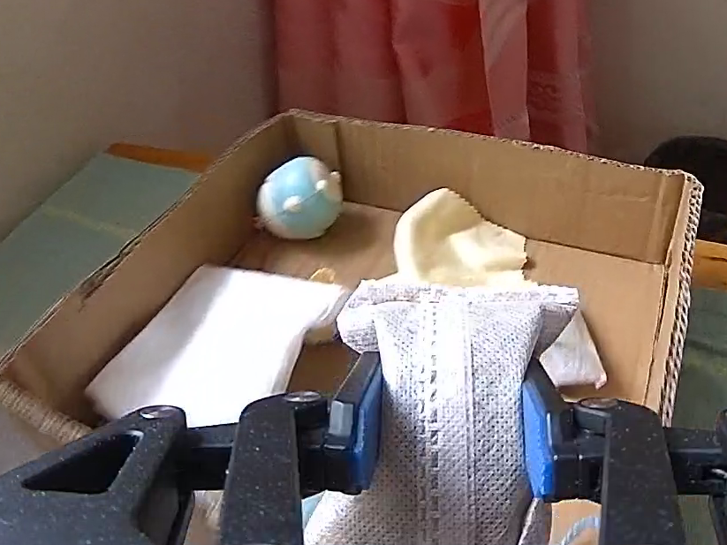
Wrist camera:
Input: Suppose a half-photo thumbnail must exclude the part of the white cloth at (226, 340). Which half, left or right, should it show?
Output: right
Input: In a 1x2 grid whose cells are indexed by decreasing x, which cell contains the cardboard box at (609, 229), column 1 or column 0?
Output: column 0
